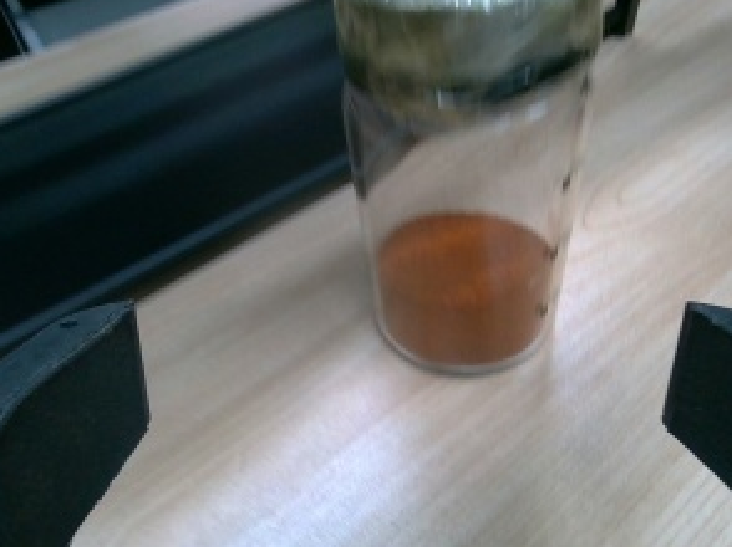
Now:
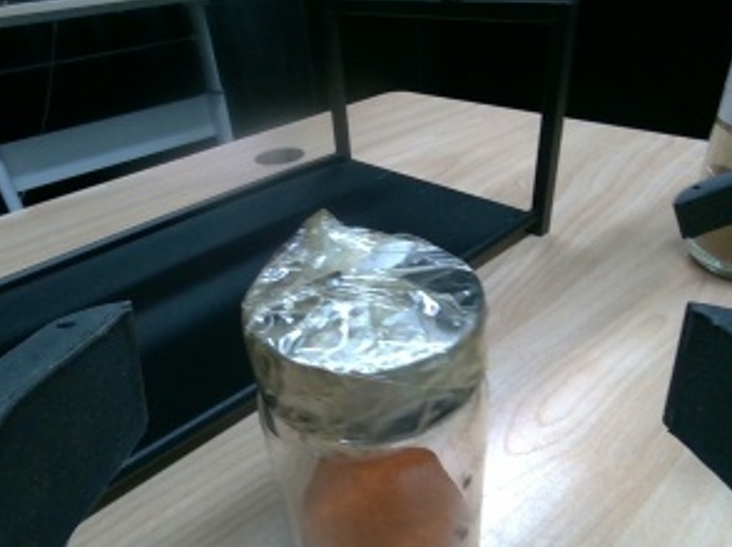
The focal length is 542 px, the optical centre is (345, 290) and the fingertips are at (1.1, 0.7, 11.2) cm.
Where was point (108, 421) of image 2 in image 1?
[192, 199]
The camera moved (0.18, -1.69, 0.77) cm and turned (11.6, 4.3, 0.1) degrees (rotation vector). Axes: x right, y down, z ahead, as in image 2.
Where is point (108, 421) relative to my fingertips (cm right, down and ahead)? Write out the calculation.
In image 1: (192, 199)
Lens distortion: small
With the camera's turn undone = (192, 199) rotated by (-11.6, -4.3, -0.1) degrees = (149, 309)
Disparity in y = 309 - 421 = -112 px
Pixels from centre = 309 - 290 = 19 px
Depth = (focal length · move down - pixels from centre · move ahead) / disparity = (542 · (-1.69) - 19 · 0.77) / (-112) = (-915.98 - 14.63) / (-112) = -930.61 / (-112) = 8.3 cm
Right of the camera = (x - centre x) · depth / focal length = (108 - 345) · 8.3 / 542 = -3.6 cm
Down from the camera = (y - centre y) · depth / focal length = (421 - 290) · 8.3 / 542 = 2.0 cm
From the fingertips = (right, down, depth) - fingertips = (-3.6, 2.0, 8.3) - (1.1, 0.7, 11.2) = (-4.7, 1.3, -2.9) cm
Would closing now pinch that exact spot? maybe
